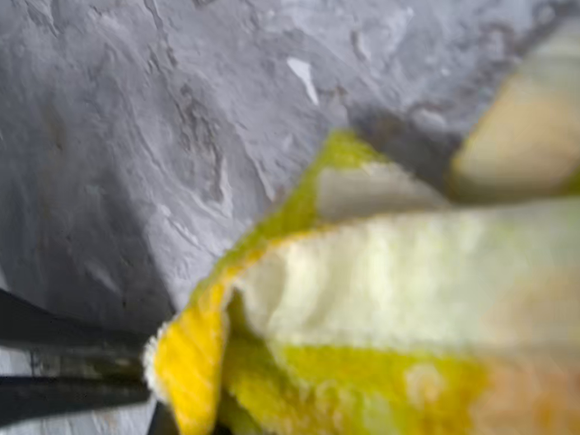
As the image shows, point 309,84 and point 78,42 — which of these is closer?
point 309,84

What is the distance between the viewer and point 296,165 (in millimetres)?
104

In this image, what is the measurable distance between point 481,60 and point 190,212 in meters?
0.08

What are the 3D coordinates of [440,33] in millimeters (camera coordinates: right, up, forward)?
(33, 39, 94)

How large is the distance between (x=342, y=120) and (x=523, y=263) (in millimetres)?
45

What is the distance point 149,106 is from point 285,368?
9.0cm

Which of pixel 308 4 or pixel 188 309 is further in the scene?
pixel 308 4

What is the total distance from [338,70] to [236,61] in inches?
1.23

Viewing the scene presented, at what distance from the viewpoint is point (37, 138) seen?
0.482ft

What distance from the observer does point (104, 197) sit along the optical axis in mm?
130

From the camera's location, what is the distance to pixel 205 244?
0.11m

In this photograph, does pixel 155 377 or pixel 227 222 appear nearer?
pixel 155 377

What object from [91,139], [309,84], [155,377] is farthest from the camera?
[91,139]

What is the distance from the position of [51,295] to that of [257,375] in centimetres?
10.4

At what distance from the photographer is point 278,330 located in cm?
9.0

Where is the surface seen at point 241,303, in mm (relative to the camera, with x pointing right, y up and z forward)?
(-12, -18, 88)

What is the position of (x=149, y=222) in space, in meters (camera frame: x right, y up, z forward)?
(-0.048, -0.002, 0.122)

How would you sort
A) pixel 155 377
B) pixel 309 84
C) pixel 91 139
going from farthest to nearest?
pixel 91 139 → pixel 309 84 → pixel 155 377

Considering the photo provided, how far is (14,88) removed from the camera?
0.512 ft

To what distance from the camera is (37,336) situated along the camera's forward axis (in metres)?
0.09

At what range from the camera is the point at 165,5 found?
12.3cm

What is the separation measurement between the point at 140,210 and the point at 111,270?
25mm

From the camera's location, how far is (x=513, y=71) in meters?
0.09
